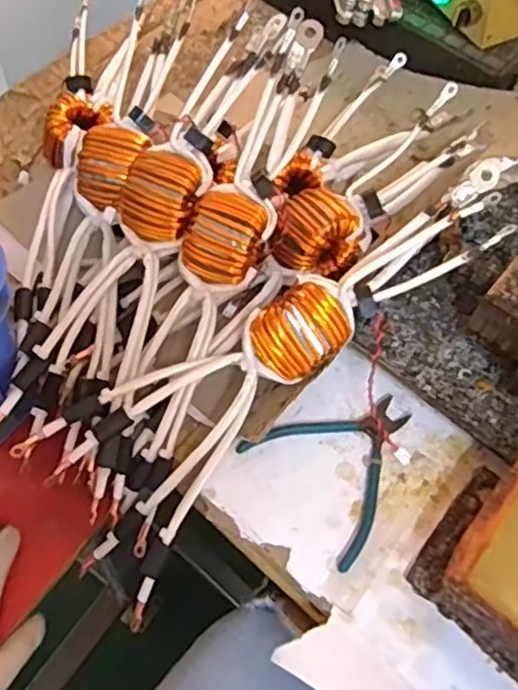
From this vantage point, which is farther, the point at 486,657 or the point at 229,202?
the point at 229,202

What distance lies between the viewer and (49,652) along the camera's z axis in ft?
3.254

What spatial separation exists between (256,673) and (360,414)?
226 mm

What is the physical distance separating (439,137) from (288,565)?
48.9 centimetres

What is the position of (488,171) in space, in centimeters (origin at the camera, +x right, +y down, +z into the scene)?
(20.6, -15.7, 60.1)

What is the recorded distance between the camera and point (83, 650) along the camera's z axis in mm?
988

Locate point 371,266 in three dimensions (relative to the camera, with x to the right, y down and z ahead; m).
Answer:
(0.096, -0.067, 0.567)

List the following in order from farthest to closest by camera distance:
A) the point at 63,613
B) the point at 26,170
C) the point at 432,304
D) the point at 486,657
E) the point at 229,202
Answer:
the point at 63,613 > the point at 26,170 > the point at 432,304 > the point at 229,202 > the point at 486,657

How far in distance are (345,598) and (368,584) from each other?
0.022 m

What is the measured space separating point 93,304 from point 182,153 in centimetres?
15.9

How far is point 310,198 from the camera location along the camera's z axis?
1.983 ft

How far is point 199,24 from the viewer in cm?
87.3

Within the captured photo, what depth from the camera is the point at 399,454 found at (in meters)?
0.573

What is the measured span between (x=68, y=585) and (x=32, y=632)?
1.524ft

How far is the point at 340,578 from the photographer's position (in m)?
0.525

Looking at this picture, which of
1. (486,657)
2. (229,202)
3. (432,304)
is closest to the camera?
(486,657)

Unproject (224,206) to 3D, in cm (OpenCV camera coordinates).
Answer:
(-3.0, -12.1, 57.5)

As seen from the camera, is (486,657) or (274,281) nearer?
(486,657)

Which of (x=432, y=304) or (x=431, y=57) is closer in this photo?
(x=432, y=304)

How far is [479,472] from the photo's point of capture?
0.571 metres

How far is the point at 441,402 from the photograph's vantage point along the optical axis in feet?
1.972

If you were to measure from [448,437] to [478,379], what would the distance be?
6.6cm

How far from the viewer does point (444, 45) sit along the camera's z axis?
31.77 inches
